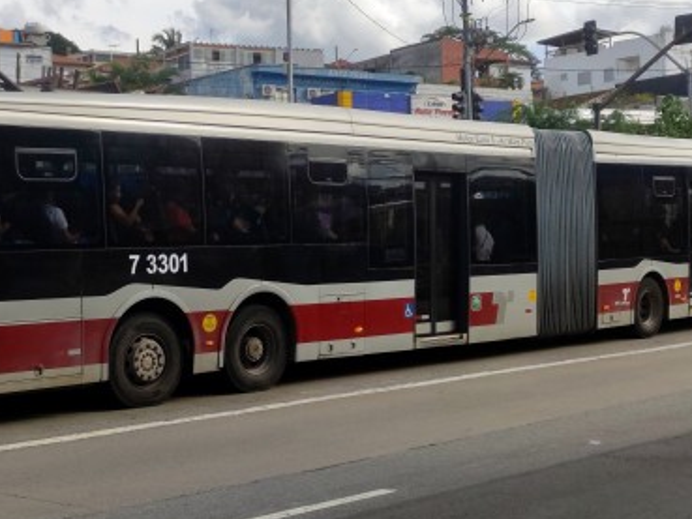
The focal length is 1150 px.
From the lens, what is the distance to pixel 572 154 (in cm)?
1753

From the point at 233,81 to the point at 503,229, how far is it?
32.2 metres

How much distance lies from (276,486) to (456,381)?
6.11 metres

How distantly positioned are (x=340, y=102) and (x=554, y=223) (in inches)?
989

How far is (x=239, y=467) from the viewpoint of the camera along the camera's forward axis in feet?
29.5

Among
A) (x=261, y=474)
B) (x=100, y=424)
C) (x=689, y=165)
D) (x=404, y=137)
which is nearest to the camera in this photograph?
(x=261, y=474)

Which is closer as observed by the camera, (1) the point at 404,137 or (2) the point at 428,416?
(2) the point at 428,416

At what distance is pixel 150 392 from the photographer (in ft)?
39.0

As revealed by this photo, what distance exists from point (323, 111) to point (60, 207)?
3.91 meters

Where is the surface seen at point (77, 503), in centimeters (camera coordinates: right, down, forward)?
(-183, 166, 776)

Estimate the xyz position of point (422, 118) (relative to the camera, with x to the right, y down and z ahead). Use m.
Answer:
(1.01, -1.85, 15.21)

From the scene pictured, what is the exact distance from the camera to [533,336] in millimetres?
17012

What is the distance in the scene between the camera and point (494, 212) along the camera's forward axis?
16046mm

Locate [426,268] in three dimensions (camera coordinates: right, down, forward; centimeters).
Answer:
(105, 12, 1514)

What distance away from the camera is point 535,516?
746 centimetres

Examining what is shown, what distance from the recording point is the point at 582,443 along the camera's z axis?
32.8 feet

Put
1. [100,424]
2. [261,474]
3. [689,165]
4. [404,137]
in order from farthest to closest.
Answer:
1. [689,165]
2. [404,137]
3. [100,424]
4. [261,474]

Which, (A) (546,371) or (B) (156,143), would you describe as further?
(A) (546,371)

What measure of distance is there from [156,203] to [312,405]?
269 cm

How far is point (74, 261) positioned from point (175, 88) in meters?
45.4

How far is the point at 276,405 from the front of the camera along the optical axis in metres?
12.2

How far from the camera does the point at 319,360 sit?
15.0m
